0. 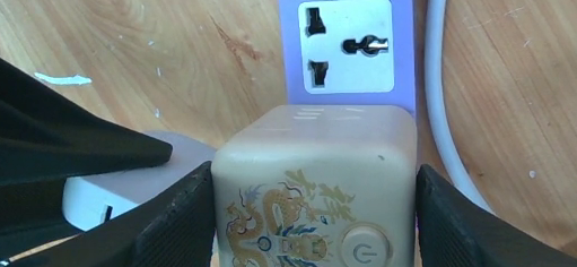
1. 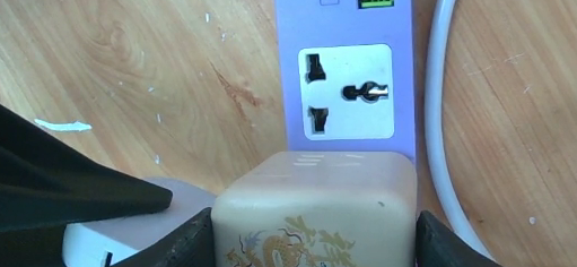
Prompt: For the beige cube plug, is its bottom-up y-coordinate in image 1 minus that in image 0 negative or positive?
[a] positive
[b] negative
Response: [b] negative

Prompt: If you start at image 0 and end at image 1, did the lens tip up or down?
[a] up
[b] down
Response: [a] up

